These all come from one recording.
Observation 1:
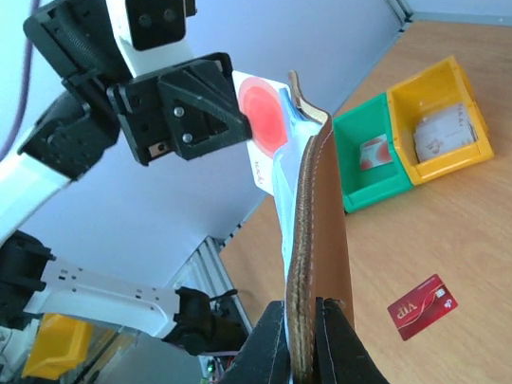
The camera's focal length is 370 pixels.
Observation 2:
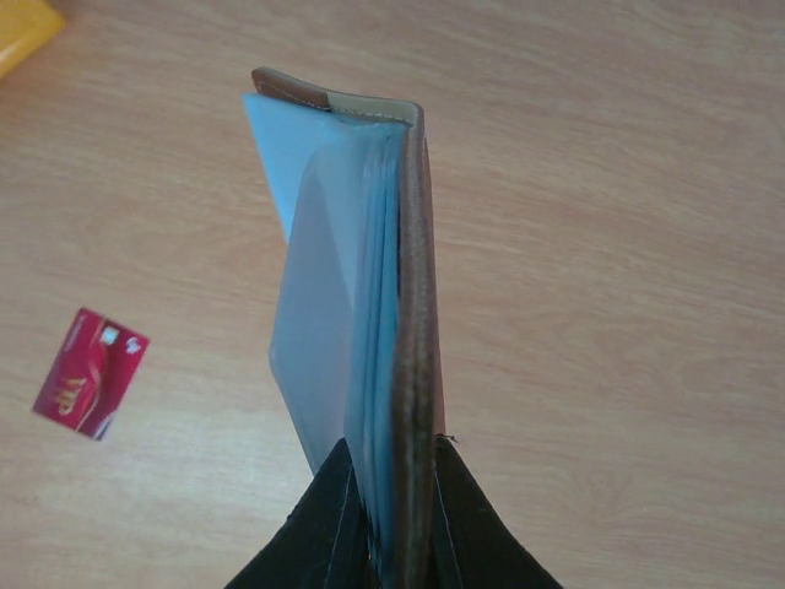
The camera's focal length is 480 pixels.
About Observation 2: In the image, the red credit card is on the left.
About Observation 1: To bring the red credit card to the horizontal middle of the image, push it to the left.
